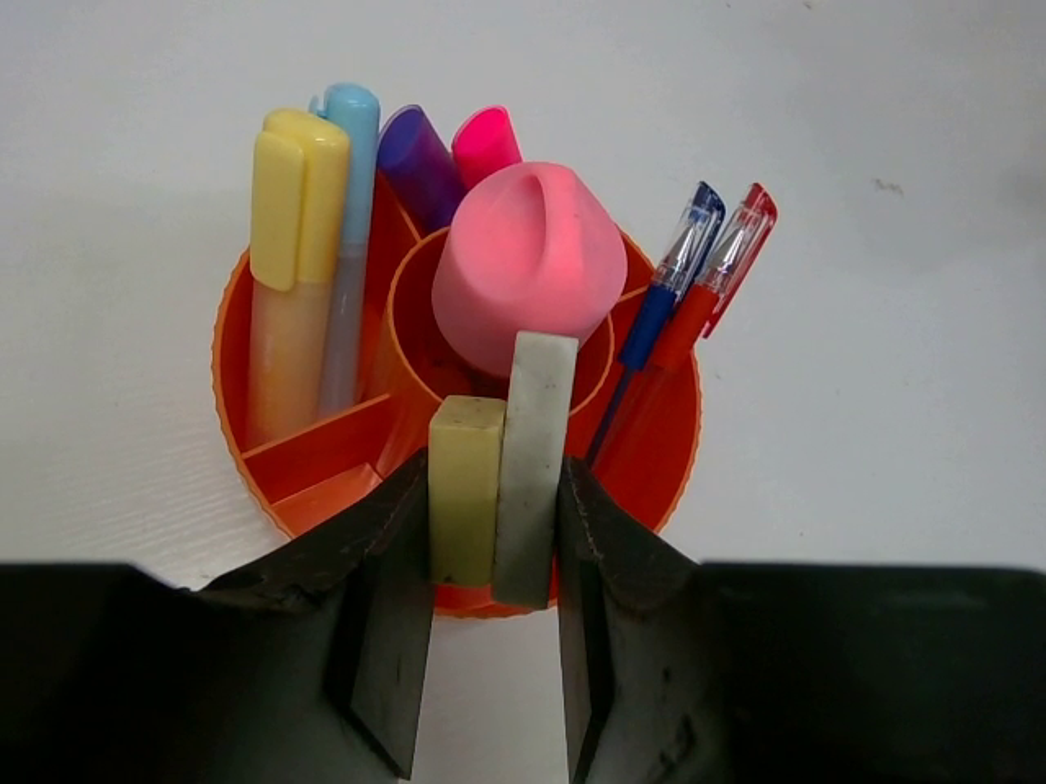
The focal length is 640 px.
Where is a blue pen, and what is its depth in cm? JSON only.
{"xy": [703, 216], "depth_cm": 21.1}
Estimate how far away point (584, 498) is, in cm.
11.3
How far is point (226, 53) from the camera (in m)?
0.312
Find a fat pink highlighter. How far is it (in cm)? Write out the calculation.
Pixel: (531, 262)
Opposite edges: (441, 330), (602, 210)
Size in pixels = √((602 - 441)² + (330 - 210)²) = 201 px
Actual size ≈ 4.6 cm
Depth = focal length × actual size / size in pixels = 640 × 4.6 / 201 = 14.6 cm
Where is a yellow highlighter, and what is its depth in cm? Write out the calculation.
Pixel: (299, 147)
Opposite edges: (253, 278), (330, 281)
Size in pixels = √((330 - 253)² + (281 - 278)²) = 77 px
Actual size ≈ 2.0 cm
Depth = focal length × actual size / size in pixels = 640 × 2.0 / 77 = 16.6 cm
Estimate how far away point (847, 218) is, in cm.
41.7
